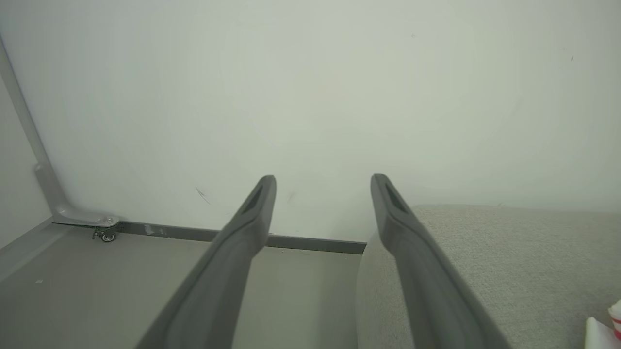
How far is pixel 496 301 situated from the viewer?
0.23m

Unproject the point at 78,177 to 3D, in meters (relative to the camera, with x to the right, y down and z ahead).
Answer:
(-0.714, 0.013, 0.718)

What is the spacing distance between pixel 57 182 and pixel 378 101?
3.215 ft

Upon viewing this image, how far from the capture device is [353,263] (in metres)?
0.73

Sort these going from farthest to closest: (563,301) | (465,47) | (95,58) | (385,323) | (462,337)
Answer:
(95,58), (465,47), (385,323), (563,301), (462,337)

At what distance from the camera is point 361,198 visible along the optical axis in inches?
26.54

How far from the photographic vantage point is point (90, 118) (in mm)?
631

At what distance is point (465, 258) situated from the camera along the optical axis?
284mm

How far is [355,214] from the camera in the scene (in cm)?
70.2

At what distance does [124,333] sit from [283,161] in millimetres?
535

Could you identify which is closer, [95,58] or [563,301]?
[563,301]

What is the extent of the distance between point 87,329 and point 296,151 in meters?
0.63

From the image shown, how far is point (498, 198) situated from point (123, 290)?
1014mm

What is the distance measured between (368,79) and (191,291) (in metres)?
0.55

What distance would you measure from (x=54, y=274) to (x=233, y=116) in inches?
26.43

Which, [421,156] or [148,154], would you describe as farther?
[148,154]

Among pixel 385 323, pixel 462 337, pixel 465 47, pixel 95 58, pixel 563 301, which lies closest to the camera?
pixel 462 337

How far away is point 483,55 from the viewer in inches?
19.02

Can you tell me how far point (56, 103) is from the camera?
619 mm

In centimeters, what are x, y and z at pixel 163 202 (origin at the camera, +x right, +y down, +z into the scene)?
(-45.4, 9.1, 73.8)

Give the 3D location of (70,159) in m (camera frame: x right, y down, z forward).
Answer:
(-0.717, -0.041, 0.692)

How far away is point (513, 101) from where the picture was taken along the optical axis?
20.37 inches

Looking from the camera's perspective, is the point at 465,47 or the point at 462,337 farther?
the point at 465,47
